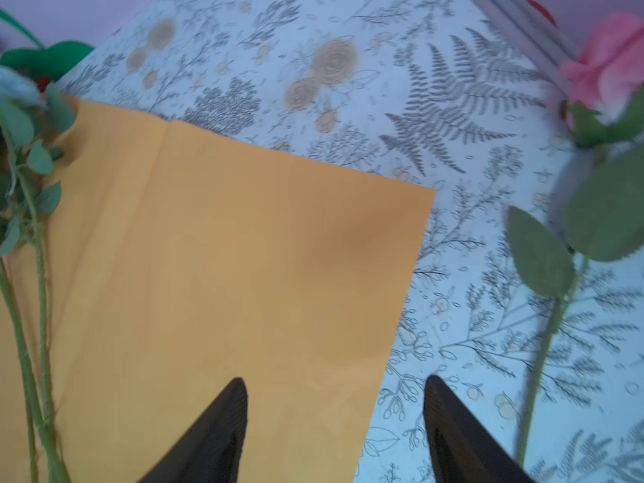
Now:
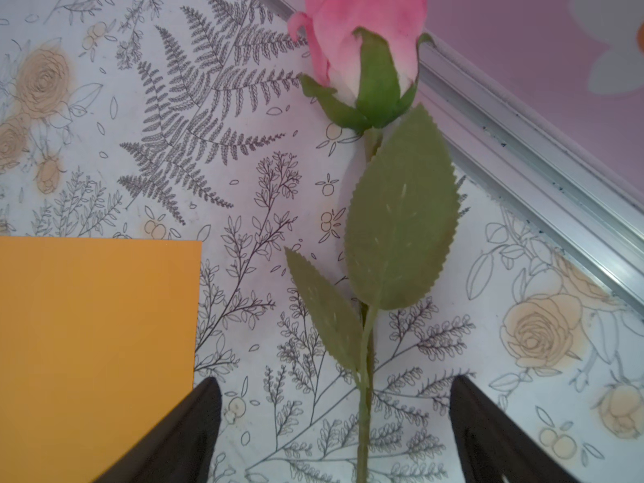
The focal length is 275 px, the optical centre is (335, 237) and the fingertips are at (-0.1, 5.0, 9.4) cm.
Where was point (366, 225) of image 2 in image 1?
[587, 204]
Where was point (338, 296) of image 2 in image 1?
[557, 244]
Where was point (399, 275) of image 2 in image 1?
[610, 241]
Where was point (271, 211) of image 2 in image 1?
[494, 183]
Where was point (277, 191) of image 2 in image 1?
[501, 170]
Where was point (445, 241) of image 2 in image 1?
out of view
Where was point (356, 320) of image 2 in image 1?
[571, 264]
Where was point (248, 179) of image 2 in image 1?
[481, 157]
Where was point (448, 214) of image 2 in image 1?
out of view
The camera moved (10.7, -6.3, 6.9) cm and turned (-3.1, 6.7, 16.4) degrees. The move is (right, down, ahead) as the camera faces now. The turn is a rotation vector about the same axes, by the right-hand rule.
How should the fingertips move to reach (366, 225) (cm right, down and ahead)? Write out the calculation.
In image 1: (587, 204)
Lens distortion: small
Corrected for the turn = (587, 204) rotated by (3.1, -6.7, -16.4) degrees = (517, 132)
Parallax in x = 517 − 366 = 151 px
Pixels from centre = 517 − 335 = 182 px
Depth = (focal length × move right − pixels from centre × move ahead) / parallax = (275 × 10.7 − 182 × 6.9) / 151 = (2942.5 − 1255.8) / 151 = 1686.7 / 151 = 11.2 cm
Right of the camera = (x − centre x) × depth / focal length = (366 − 335) × 11.2 / 275 = 1.3 cm
Down from the camera = (y − centre y) × depth / focal length = (225 − 237) × 11.2 / 275 = -0.5 cm
From the fingertips = (right, down, depth) − fingertips = (1.3, -0.5, 11.2) − (-0.1, 5.0, 9.4) = (1.4, -5.5, 1.8) cm
Would closing now pinch that exact spot? no
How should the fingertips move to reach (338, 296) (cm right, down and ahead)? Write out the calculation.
In image 1: (557, 244)
Lens distortion: small
Corrected for the turn = (557, 244) rotated by (3.1, -6.7, -16.4) degrees = (501, 175)
Parallax in x = 501 − 338 = 163 px
Pixels from centre = 501 − 335 = 166 px
Depth = (focal length × move right − pixels from centre × move ahead) / parallax = (275 × 10.7 − 166 × 6.9) / 163 = (2942.5 − 1145.4) / 163 = 1797.1 / 163 = 11.0 cm
Right of the camera ≈ 0.1 cm
Down from the camera ≈ 2.2 cm
From the fingertips = (right, down, depth) − fingertips = (0.1, 2.2, 11.0) − (-0.1, 5.0, 9.4) = (0.2, -2.8, 1.6) cm
Would closing now pinch that exact spot? no
